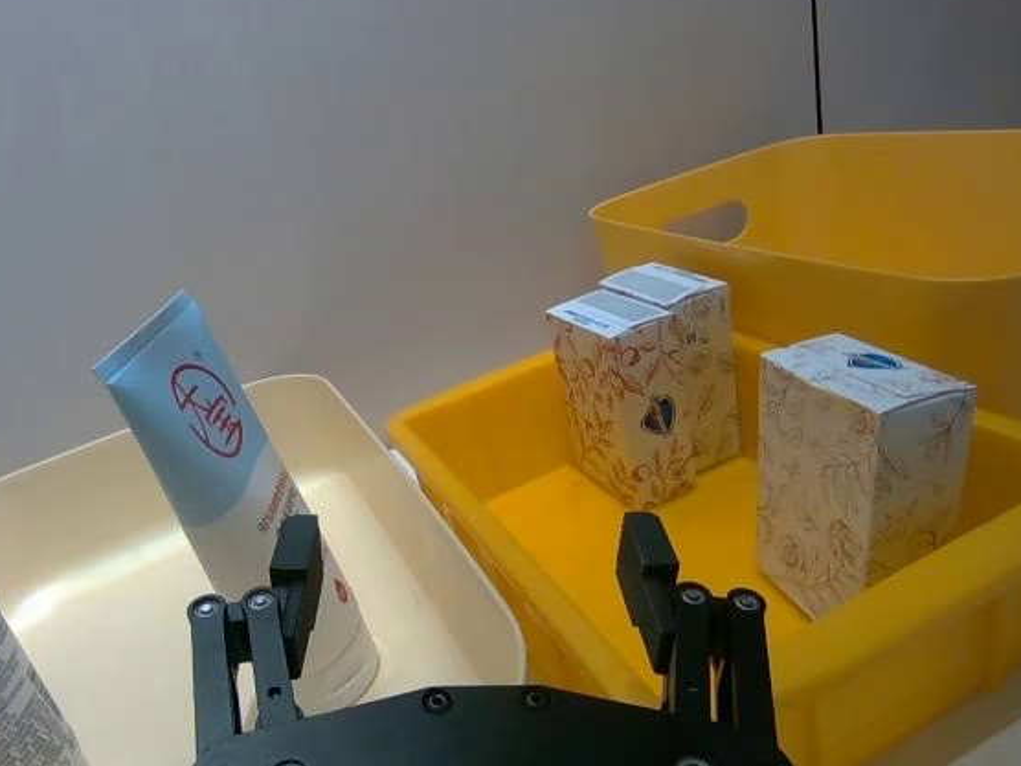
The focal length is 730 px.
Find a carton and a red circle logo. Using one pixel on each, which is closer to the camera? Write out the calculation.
Carton: pixel (862, 427), depth ≈ 22.5 cm
Red circle logo: pixel (204, 399), depth ≈ 26.2 cm
Compare the depths: 22.5 < 26.2
Closer to the camera: carton
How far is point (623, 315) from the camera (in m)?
0.342
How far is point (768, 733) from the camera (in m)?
0.132
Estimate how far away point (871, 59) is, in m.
0.561
